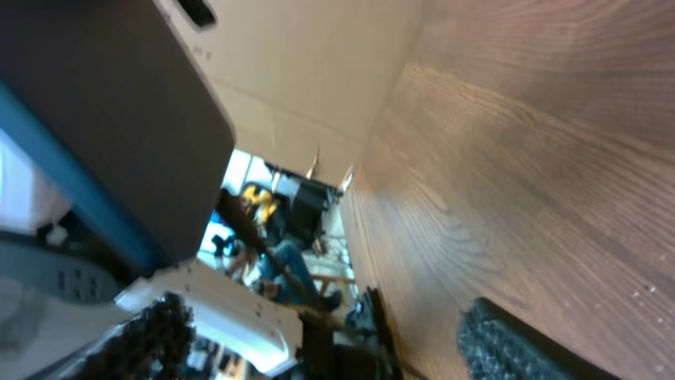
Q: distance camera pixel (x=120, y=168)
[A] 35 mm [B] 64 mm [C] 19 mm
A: B
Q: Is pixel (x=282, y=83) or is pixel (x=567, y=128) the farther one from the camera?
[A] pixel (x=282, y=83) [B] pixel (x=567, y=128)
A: A
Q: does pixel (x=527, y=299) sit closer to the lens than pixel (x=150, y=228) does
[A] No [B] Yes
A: A
